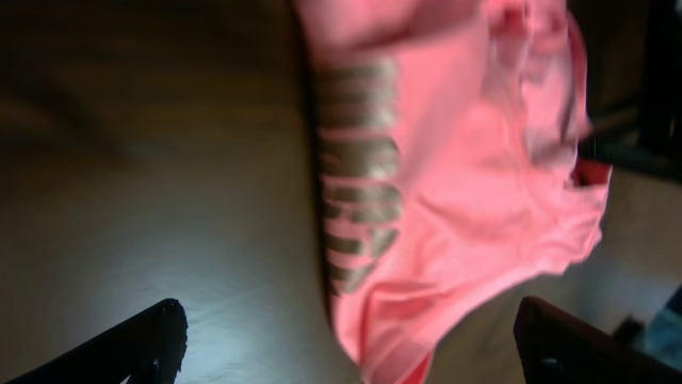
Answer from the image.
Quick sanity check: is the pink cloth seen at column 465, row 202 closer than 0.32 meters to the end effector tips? Yep.
